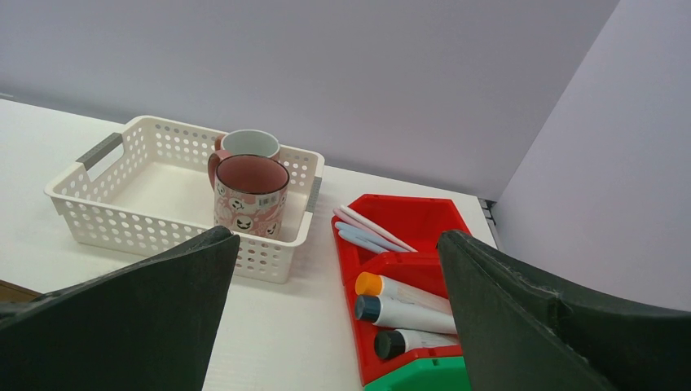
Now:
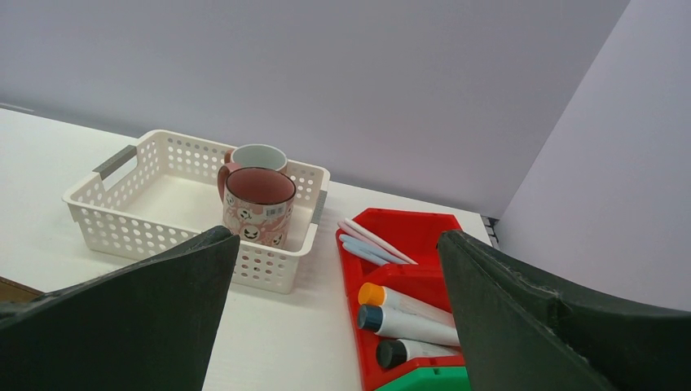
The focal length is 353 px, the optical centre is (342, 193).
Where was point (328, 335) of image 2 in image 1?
[325, 324]
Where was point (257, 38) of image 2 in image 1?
[245, 17]
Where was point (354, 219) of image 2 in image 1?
[350, 206]
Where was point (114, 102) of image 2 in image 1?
[97, 86]
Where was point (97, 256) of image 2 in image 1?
[85, 249]
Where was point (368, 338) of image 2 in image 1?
[366, 328]
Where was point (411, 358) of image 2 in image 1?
[409, 348]
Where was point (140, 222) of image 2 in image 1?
[128, 215]
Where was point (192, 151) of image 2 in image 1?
[181, 137]
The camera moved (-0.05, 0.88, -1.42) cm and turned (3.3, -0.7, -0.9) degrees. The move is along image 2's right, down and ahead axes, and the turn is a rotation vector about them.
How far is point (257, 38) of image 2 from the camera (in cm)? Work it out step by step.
Match in image 1: (245, 17)
Lens distortion: small
Without the rotation = (245, 17) rotated by (-3.3, 0.7, 0.9) degrees = (255, 41)
Parallax in y = 41 - 38 = 3 px, too small to triangulate
Estimated depth ≈ 58.7 cm
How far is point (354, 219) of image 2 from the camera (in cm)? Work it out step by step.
Match in image 1: (350, 206)
Lens distortion: small
Without the rotation = (350, 206) rotated by (-3.3, 0.7, 0.9) degrees = (354, 227)
Parallax in y = 227 - 219 = 8 px, too small to triangulate
Estimated depth ≈ 51.7 cm
